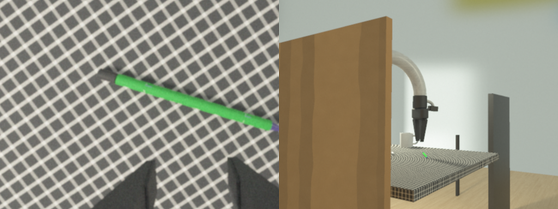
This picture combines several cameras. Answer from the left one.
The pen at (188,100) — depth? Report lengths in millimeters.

186

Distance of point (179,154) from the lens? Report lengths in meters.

0.203

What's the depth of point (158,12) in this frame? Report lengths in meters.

0.185

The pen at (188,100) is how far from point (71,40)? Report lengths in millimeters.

95

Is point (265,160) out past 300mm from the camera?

no

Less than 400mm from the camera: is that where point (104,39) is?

yes

